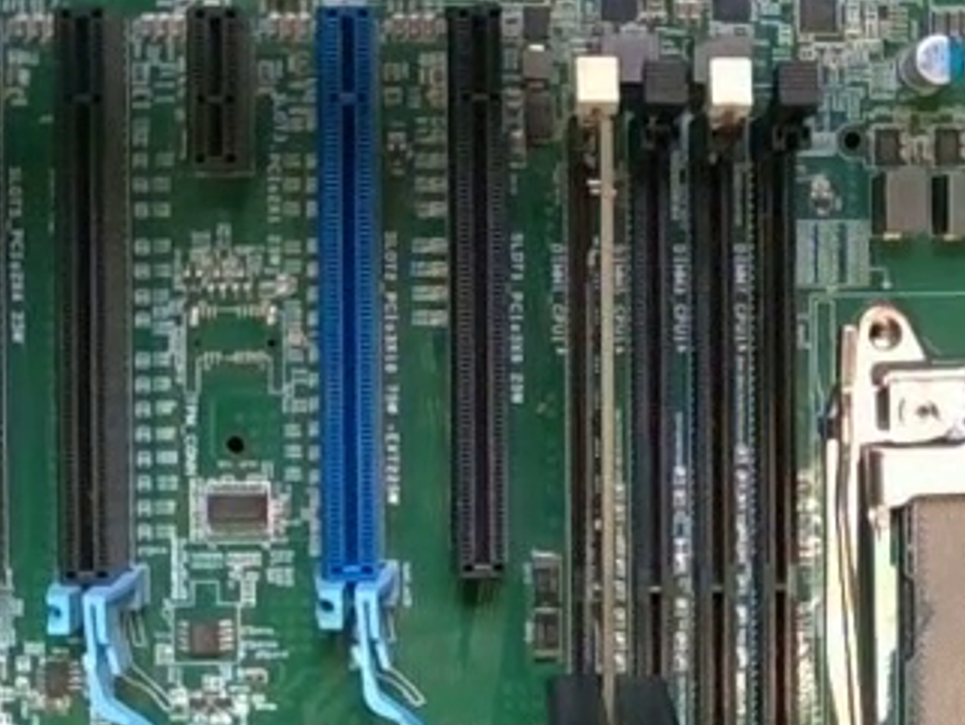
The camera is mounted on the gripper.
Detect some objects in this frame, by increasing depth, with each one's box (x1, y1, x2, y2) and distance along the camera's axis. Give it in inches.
1. black PCIe slot: [628, 111, 676, 677], 7.4 in
2. black PCIe slot: [54, 9, 135, 584], 7.5 in
3. silver capacitor: [896, 33, 953, 96], 7.5 in
4. black PCIe slot: [448, 3, 511, 581], 7.6 in
5. black PCIe slot: [565, 120, 598, 671], 7.7 in

